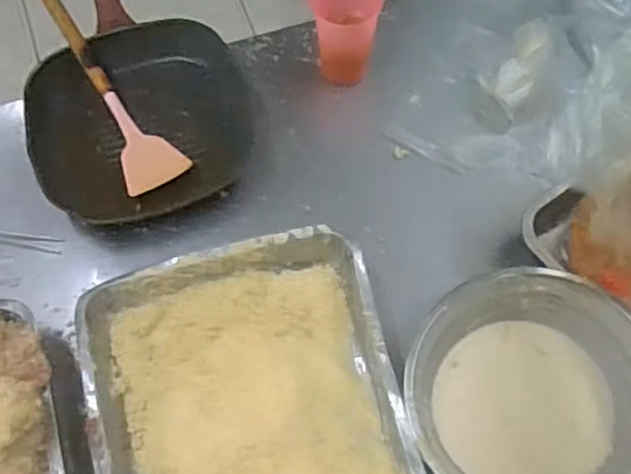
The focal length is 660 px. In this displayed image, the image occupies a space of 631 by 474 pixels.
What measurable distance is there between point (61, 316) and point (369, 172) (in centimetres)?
37.1

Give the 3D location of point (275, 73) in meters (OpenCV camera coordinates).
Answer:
(-0.047, -0.191, 0.819)

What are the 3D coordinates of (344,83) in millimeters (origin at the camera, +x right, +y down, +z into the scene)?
(36, -180, 815)

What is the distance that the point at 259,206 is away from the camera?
0.744m

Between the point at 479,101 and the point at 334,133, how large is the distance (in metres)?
0.176

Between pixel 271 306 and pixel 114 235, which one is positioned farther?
pixel 114 235

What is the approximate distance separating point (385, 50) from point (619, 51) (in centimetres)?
29.3

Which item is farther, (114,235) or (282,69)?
(282,69)

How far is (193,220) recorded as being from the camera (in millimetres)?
743

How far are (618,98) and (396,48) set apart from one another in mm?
305

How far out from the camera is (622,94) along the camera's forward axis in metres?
0.628

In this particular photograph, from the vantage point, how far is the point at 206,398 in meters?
0.618

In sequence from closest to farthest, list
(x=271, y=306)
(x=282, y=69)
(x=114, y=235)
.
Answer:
(x=271, y=306)
(x=114, y=235)
(x=282, y=69)

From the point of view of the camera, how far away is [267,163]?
75.9 centimetres

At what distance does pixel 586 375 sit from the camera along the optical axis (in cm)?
62.9

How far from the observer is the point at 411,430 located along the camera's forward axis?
0.557m

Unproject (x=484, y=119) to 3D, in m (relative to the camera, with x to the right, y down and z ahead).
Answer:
(0.198, -0.133, 0.779)

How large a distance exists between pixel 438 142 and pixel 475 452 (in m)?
0.353

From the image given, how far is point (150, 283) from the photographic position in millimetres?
648

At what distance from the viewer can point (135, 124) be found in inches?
31.01

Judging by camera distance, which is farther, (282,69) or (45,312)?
(282,69)

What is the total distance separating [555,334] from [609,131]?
20.1cm

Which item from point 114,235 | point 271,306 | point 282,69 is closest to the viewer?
point 271,306
